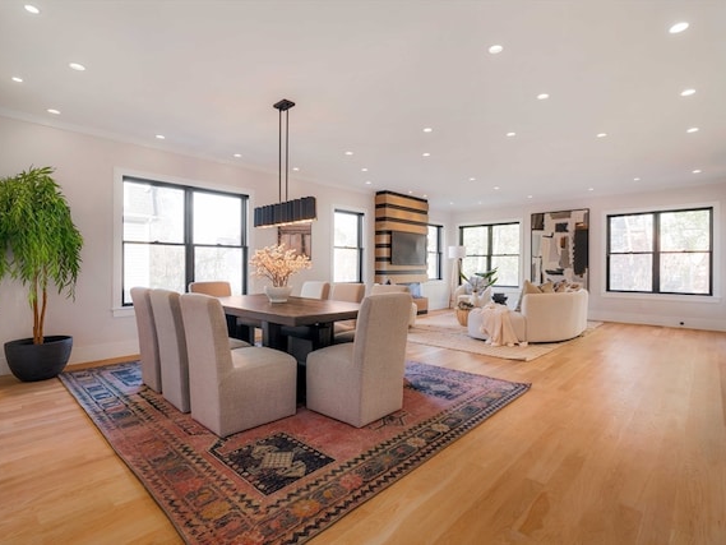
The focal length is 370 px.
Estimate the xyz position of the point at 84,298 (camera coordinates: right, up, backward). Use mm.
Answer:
(-3304, -304, -4521)

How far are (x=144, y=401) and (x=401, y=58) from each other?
3.53m

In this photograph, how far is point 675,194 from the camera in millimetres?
6952

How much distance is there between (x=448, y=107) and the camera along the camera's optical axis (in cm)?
367

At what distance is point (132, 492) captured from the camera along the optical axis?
198cm

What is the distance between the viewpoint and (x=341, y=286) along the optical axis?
15.5 feet

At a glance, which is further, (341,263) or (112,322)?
(341,263)

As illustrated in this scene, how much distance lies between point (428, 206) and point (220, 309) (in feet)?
24.1

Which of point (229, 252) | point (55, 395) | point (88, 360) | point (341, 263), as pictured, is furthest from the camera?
point (341, 263)

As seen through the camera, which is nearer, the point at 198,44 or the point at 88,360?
the point at 198,44

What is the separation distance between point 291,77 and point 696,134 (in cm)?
477

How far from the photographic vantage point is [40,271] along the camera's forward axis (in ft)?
13.1

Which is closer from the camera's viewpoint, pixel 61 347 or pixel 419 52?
pixel 419 52

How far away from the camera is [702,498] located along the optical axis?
1.80 metres

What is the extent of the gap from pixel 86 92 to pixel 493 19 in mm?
3645

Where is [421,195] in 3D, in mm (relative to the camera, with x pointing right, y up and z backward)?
(1381, 1775, -8422)

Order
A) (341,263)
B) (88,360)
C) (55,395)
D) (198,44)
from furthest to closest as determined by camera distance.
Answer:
(341,263) → (88,360) → (55,395) → (198,44)

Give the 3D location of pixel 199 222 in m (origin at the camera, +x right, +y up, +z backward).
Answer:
(-2.42, 0.74, -5.58)

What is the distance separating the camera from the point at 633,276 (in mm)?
7516

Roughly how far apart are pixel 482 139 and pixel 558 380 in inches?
118

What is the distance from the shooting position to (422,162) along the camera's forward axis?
18.8 feet

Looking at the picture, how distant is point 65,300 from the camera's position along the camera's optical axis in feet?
14.4

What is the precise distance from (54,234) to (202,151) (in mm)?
2115
